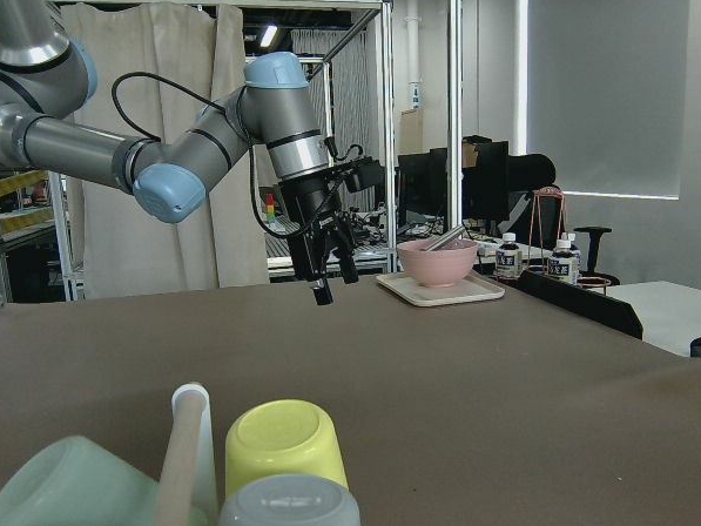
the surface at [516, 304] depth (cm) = 111.9
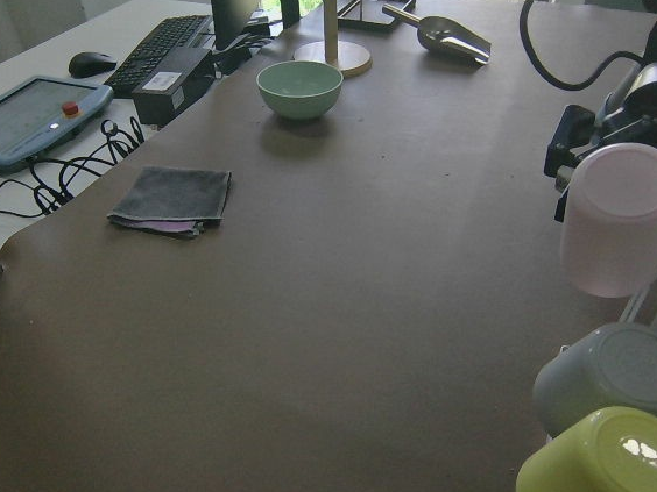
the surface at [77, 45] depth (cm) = 138.3
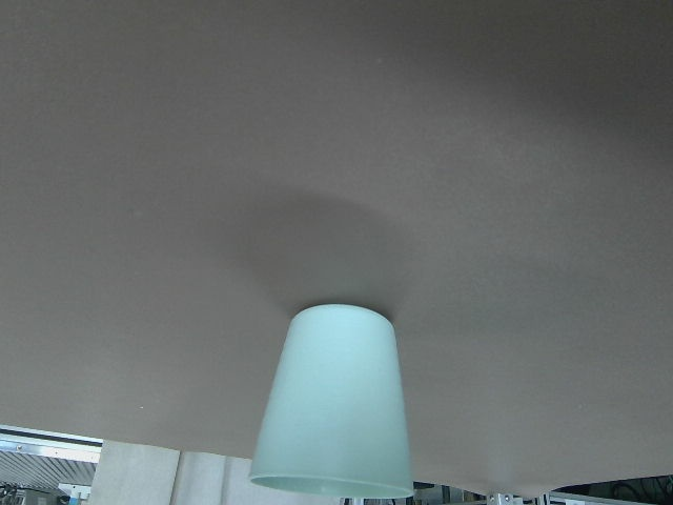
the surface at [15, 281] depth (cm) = 25.5
